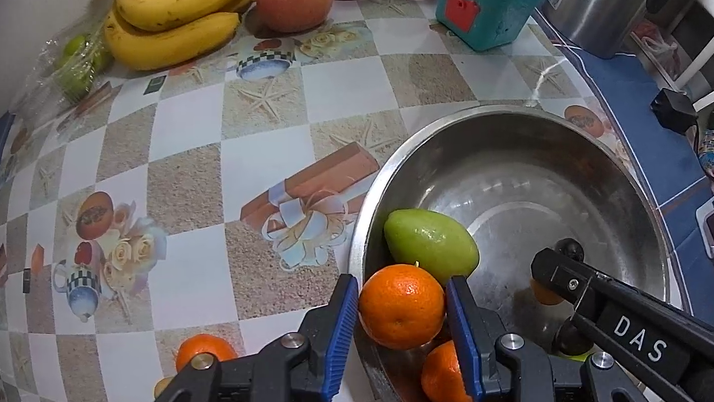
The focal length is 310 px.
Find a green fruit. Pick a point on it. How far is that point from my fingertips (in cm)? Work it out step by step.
Where the fingertips would meet: pixel (397, 281), depth ≈ 13.1 cm
Green fruit: pixel (431, 242), depth ≈ 15.6 cm
Ahead = object depth - fingertip depth = 15.6 - 13.1 = 2.5 cm
Right of the fingertips ≈ 1.7 cm
Down from the fingertips ≈ -1.4 cm
Distance = sqrt(ahead^2 + right^2 + down^2) = sqrt(2.5^2 + 1.7^2 + (-1.4)^2) = 3.3 cm
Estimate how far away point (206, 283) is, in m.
0.16
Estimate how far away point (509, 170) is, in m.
0.22
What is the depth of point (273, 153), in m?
0.20
